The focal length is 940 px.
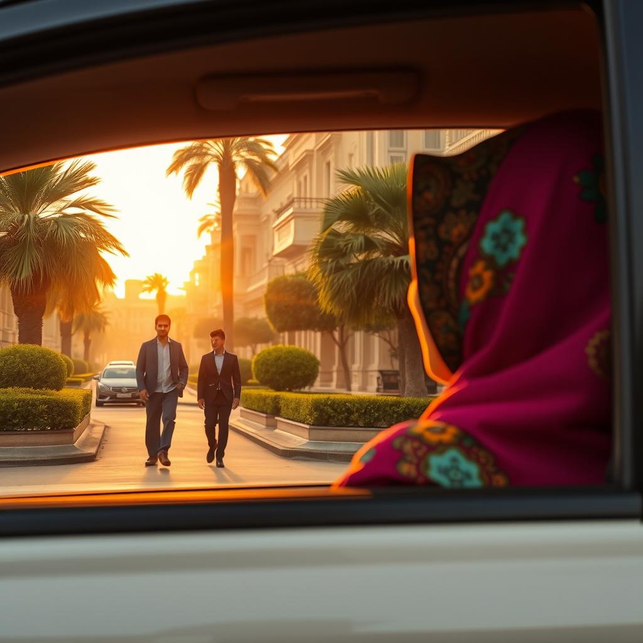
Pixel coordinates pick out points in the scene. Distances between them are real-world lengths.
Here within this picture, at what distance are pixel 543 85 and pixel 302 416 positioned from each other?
585 inches

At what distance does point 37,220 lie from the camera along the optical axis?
20656 millimetres

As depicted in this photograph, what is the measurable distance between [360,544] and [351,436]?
1443 cm

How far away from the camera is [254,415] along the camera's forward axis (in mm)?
22688

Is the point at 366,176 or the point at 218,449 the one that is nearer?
the point at 218,449

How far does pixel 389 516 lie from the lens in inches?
44.9

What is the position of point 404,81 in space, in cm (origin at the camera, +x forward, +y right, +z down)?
(204, 18, -52)

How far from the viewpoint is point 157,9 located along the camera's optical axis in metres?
1.27

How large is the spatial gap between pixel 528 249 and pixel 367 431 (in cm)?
1433

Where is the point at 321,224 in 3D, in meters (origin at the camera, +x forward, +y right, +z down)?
(17.47, 0.01, -1.81)

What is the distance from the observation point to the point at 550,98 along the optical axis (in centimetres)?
213

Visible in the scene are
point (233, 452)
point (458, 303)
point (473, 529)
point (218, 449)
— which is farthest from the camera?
point (233, 452)

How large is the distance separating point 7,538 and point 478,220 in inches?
30.9

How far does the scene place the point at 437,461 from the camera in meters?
1.29

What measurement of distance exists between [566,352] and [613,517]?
0.24 m

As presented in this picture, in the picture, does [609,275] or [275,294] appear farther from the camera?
[275,294]

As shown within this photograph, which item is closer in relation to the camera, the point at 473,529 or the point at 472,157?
the point at 473,529

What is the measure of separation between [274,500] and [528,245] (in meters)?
0.50

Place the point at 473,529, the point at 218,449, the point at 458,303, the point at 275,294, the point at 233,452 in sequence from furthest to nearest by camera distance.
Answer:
1. the point at 275,294
2. the point at 233,452
3. the point at 218,449
4. the point at 458,303
5. the point at 473,529

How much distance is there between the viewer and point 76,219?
830 inches

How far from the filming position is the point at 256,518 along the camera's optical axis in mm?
1131

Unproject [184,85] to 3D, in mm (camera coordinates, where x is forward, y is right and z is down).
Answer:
(1902, -278, -479)

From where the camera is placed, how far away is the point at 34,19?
1.25 meters
